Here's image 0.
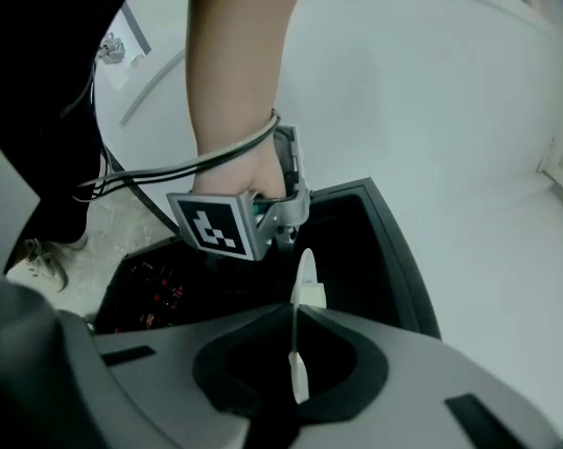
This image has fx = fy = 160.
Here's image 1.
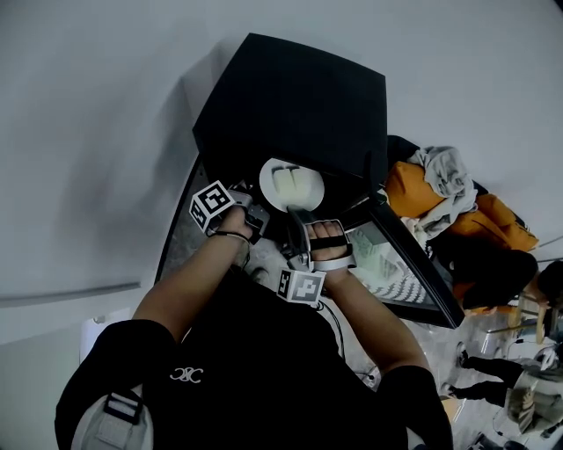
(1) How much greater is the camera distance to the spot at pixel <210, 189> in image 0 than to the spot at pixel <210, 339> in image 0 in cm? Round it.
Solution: Around 5 cm deeper.
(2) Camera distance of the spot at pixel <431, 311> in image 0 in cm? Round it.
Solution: About 9 cm from the camera.
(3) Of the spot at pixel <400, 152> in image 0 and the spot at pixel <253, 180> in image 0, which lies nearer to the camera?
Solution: The spot at pixel <253, 180> in image 0 is in front.
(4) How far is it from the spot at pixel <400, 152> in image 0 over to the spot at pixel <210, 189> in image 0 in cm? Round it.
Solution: Roughly 61 cm in a straight line.
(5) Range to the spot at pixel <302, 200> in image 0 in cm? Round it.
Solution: Depth: 14 cm.
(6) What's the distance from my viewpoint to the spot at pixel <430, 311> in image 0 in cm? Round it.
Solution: Close to 9 cm.
